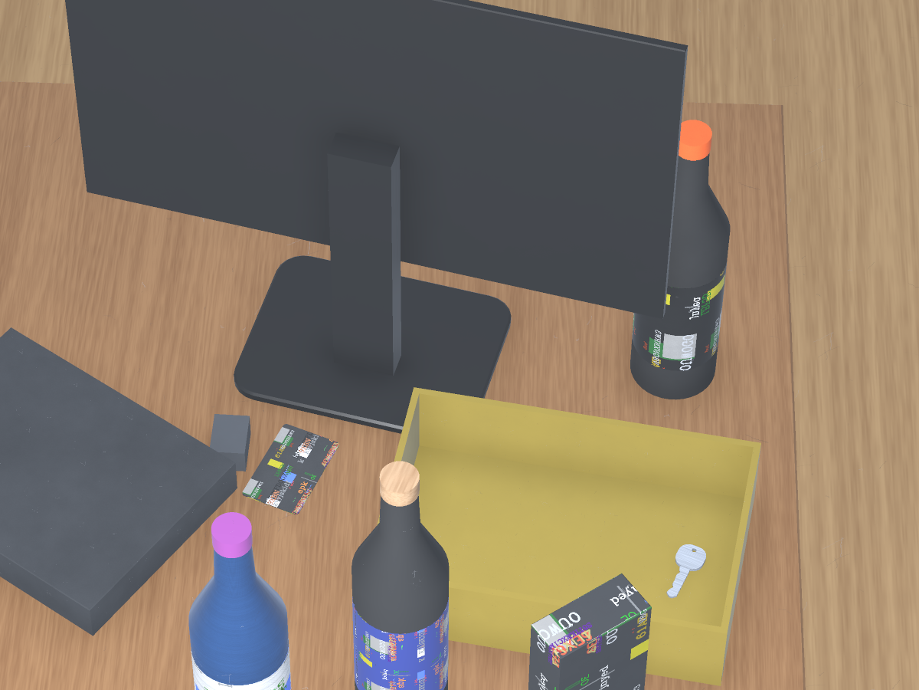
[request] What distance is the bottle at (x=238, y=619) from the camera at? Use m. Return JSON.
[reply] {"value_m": 2.54}
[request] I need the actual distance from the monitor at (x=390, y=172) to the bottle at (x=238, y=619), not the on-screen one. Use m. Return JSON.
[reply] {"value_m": 0.43}
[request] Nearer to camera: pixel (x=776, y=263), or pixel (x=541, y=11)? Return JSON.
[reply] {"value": "pixel (x=776, y=263)"}
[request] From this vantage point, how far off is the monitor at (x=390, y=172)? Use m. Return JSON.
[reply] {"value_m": 2.76}
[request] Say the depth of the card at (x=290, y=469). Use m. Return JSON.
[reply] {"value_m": 2.90}
